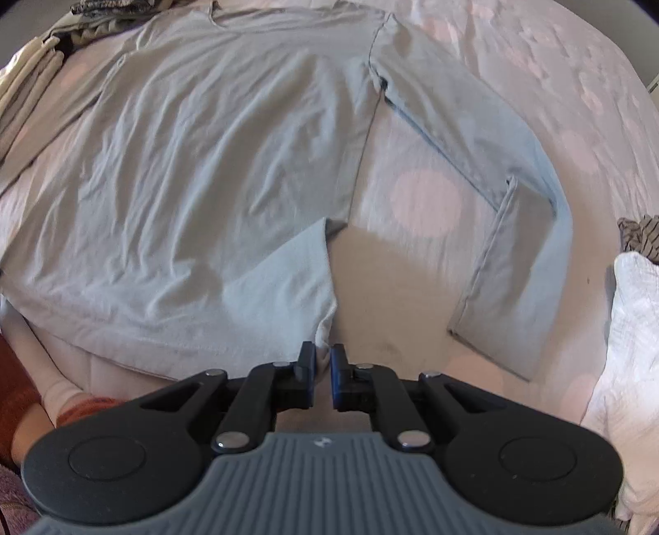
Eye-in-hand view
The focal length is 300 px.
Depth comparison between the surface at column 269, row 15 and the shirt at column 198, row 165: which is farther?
the surface at column 269, row 15
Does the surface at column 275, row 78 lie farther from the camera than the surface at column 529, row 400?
yep
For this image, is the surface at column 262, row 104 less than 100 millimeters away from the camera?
nope
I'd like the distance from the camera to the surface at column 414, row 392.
roughly 84 millimeters
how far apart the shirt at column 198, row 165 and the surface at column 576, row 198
roughly 421 millimeters
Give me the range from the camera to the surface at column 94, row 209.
roughly 272 millimeters
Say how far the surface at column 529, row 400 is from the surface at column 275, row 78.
roughly 428 millimeters
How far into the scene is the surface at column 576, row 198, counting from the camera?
roughly 265 millimeters
